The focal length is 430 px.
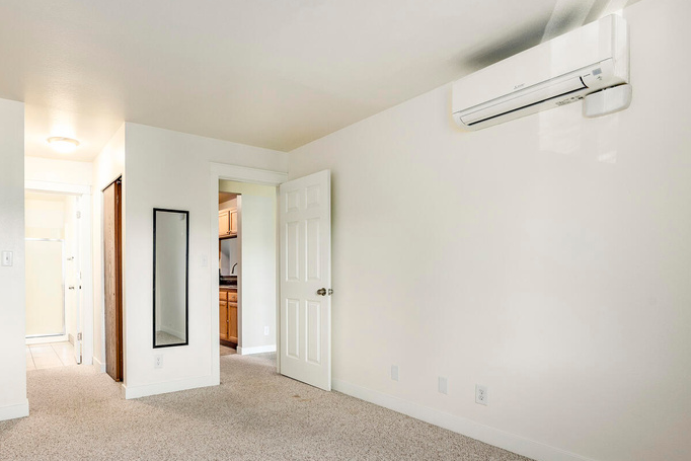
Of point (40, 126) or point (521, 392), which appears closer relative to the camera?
point (521, 392)

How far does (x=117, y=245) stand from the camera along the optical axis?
4014 mm

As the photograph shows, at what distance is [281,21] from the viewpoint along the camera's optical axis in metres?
2.37

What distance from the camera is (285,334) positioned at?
4465mm

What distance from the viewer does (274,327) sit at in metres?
5.94

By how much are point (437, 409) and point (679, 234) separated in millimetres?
1785

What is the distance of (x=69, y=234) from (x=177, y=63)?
14.8 feet

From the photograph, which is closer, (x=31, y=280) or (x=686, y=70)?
(x=686, y=70)

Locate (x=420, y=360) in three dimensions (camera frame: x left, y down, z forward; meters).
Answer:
(-0.54, 1.00, 3.32)

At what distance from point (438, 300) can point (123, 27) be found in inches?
104

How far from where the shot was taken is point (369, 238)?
150 inches

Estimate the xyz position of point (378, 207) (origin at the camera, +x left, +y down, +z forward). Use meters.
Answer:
(-0.24, -0.18, 3.76)

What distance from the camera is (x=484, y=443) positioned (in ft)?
9.46

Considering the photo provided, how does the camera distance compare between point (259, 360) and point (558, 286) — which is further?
point (259, 360)

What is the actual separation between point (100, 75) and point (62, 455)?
2.44 metres

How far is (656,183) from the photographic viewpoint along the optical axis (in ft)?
7.87

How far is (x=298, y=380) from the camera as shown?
426 centimetres

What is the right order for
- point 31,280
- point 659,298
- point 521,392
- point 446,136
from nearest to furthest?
point 659,298
point 521,392
point 446,136
point 31,280

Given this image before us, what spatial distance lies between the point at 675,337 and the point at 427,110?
2.05 m

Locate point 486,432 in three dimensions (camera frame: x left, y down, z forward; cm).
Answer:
(-91, 134, 290)

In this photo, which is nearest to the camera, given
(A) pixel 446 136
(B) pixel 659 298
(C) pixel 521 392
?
(B) pixel 659 298

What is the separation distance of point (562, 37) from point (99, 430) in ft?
12.0

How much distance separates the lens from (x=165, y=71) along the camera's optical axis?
279 cm
